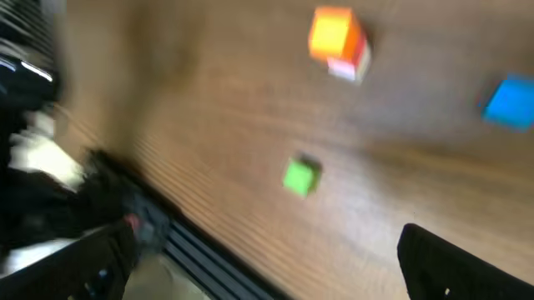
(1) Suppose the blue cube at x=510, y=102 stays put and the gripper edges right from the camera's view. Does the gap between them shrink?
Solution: Yes.
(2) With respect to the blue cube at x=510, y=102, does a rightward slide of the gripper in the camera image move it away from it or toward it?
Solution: Toward it.
